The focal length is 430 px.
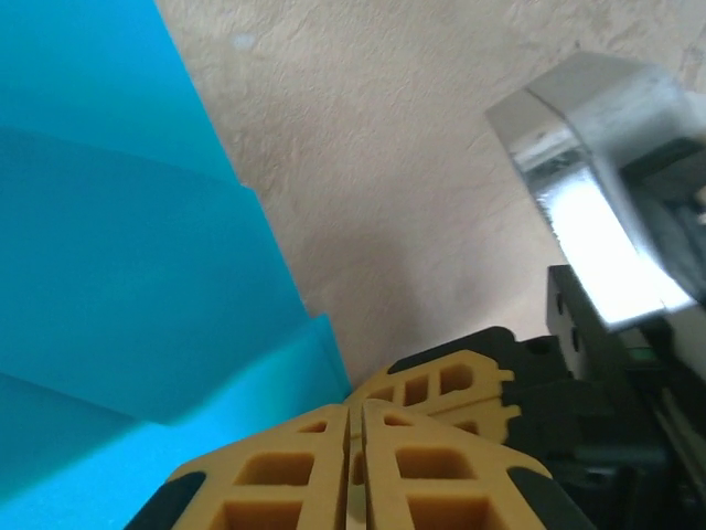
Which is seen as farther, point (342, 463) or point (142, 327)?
point (142, 327)

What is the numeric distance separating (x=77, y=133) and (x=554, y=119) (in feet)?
0.269

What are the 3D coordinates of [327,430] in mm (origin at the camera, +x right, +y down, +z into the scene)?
(-4, 30, 77)

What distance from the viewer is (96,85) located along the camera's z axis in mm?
77

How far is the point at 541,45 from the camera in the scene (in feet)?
0.552

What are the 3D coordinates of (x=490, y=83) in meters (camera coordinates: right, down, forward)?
(0.050, -0.064, 0.152)

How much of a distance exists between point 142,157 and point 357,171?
57mm

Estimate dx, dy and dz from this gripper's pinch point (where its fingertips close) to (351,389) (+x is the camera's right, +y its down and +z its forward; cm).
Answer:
(0.0, 0.5, 4.1)

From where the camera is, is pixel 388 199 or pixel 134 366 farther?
pixel 388 199

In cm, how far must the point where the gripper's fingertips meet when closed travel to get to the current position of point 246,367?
3.1

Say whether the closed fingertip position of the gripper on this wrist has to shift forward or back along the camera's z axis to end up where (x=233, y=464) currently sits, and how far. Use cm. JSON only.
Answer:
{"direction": "back", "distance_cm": 2.7}

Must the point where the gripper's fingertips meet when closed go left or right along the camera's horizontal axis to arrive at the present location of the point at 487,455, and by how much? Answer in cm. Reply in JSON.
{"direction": "right", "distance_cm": 2.1}

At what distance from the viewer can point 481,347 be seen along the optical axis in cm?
11.9

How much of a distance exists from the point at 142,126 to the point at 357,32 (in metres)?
0.061

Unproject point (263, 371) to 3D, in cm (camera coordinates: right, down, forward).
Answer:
(-2.2, 2.8, 11.2)

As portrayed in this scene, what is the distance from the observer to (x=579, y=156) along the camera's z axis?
64mm

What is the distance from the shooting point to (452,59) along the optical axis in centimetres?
13.7

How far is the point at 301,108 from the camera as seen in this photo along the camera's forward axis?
0.105 meters

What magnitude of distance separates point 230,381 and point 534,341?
3.15 inches

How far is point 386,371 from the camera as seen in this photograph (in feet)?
0.431

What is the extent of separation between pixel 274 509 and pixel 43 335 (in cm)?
5.4

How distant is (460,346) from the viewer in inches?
4.85

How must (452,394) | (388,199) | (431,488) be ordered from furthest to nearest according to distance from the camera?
1. (388,199)
2. (452,394)
3. (431,488)

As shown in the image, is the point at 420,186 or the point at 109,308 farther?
the point at 420,186

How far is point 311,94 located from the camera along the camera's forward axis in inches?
4.19

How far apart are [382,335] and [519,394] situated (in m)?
0.052

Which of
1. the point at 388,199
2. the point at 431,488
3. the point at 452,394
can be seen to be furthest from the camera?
the point at 388,199
